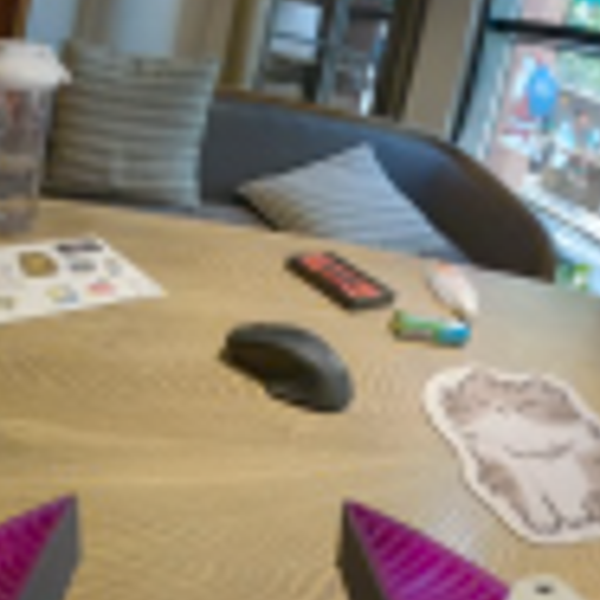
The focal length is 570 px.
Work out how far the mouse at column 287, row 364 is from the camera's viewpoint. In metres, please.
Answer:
It's about 0.453 metres away.
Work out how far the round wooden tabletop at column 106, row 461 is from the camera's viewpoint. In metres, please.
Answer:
About 0.332 metres from the camera.
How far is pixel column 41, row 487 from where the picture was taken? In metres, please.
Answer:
Estimated at 0.296 metres.
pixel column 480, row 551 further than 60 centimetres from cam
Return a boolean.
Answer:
false
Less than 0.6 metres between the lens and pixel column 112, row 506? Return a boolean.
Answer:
true
